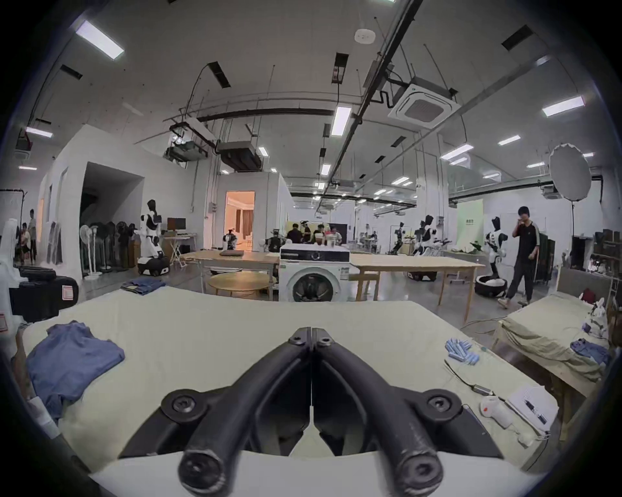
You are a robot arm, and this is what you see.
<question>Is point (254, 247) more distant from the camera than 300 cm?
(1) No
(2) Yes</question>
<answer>2</answer>
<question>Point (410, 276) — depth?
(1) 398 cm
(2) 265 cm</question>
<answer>1</answer>
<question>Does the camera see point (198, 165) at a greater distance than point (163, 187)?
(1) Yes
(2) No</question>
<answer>1</answer>
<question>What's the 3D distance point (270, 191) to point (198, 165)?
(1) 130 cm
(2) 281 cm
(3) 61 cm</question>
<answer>2</answer>
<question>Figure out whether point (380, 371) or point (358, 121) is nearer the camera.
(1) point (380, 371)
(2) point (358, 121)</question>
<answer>1</answer>
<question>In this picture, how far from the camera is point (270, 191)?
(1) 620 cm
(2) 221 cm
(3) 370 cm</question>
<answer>1</answer>
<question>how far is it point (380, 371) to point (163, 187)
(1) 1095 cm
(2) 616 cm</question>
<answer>2</answer>
